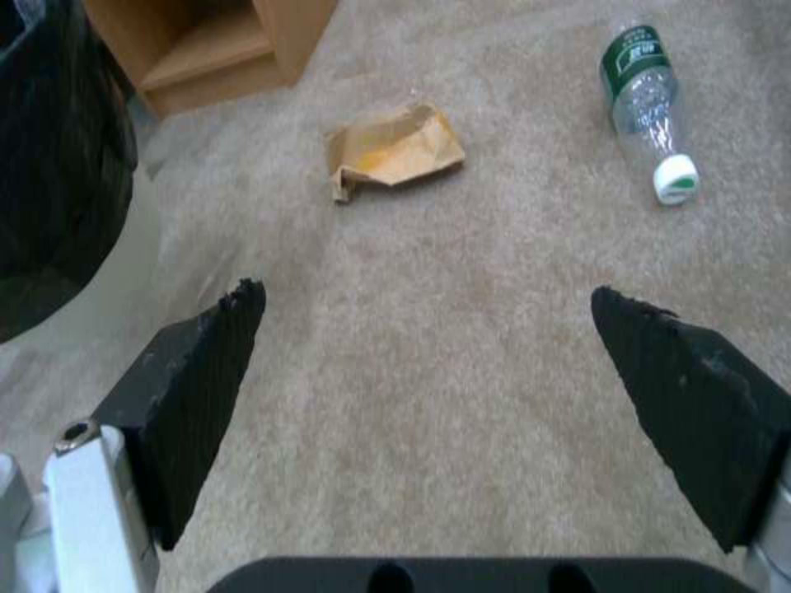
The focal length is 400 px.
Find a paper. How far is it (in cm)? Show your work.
Location: (404, 145)
Opposite edges: (328, 168), (450, 127)
Size in the image = sqrt((450 - 328)^2 + (168 - 127)^2) = 129 px
True size: about 15.9 cm
Distance from the camera = focal length * true size / size in the image = 400 * 15.9 / 129 = 49.3 cm
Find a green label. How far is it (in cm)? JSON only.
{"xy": [635, 50], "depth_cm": 39.6}
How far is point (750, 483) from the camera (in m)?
0.072
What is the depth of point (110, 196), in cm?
30.1
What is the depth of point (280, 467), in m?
0.378
